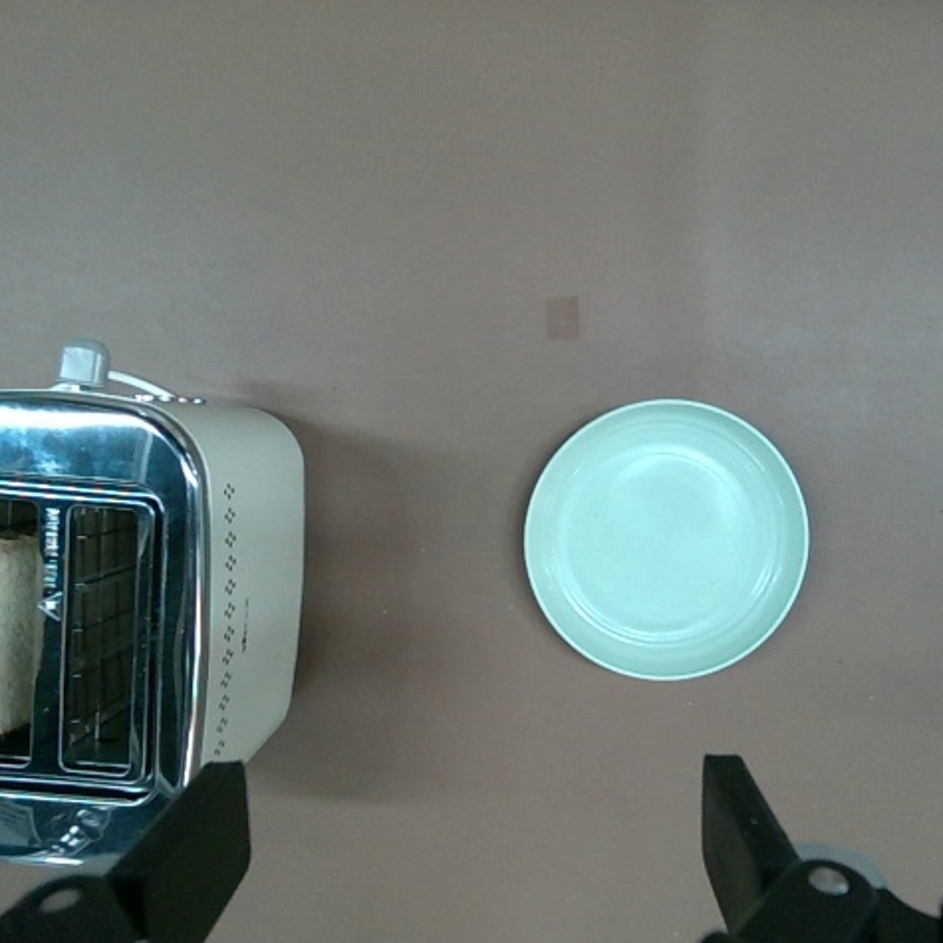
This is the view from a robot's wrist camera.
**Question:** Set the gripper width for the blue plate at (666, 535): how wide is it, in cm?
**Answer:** roughly 19.9 centimetres

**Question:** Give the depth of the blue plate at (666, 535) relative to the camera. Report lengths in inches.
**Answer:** Around 21.8 inches.

